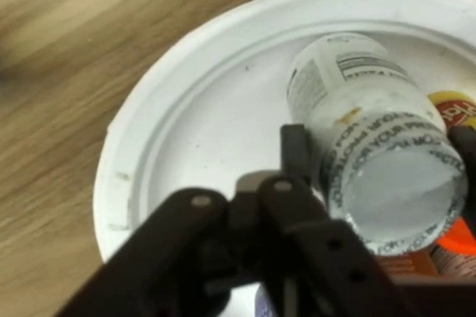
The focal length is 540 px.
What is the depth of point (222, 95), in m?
0.227
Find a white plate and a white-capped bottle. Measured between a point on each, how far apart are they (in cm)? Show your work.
White plate: pixel (192, 134), depth: about 23.4 cm
White-capped bottle: pixel (391, 176), depth: about 15.0 cm
Offset in the image plane: about 6.9 cm
Depth offset = 23.4 - 15.0 = 8.4 cm
Straight-line distance = sqrt(offset in the image plane^2 + depth offset^2) = sqrt(6.9^2 + 8.4^2) = 10.9 cm
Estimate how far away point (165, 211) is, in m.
0.114
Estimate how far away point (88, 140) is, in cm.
23.4
